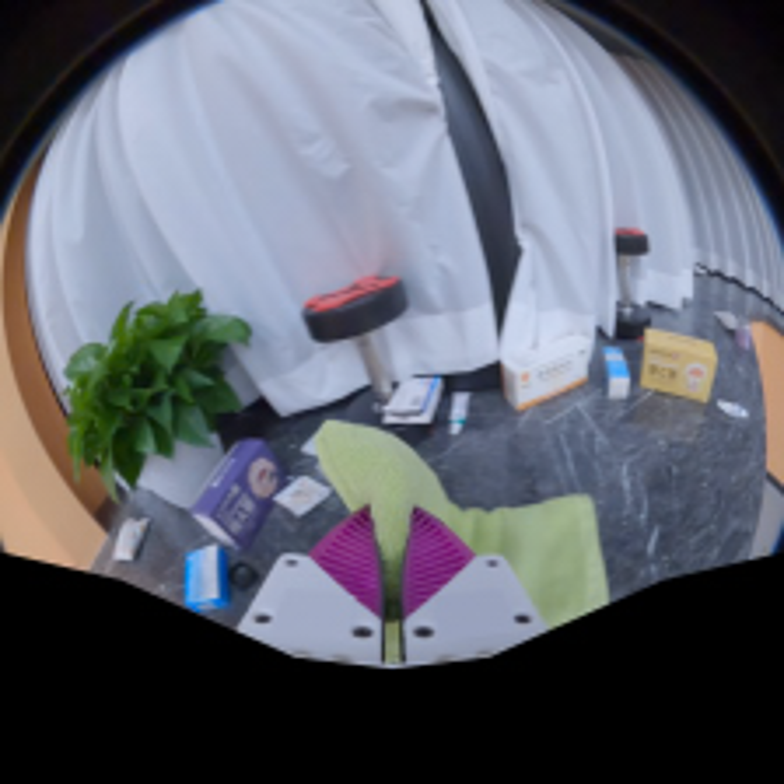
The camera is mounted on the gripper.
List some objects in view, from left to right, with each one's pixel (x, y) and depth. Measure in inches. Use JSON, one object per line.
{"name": "blue and white box", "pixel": [208, 589], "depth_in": 11.8}
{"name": "purple box", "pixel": [236, 502], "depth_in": 15.6}
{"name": "black round cap", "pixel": [243, 575], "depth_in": 13.3}
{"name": "white packet", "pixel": [302, 495], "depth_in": 18.5}
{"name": "black and red dumbbell", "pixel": [365, 306], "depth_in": 15.3}
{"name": "white tube", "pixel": [460, 400], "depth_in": 22.4}
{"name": "white and orange box", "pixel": [530, 379], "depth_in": 18.9}
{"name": "blue and white box", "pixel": [617, 383], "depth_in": 16.9}
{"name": "black and red dumbbell", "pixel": [631, 320], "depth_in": 22.3}

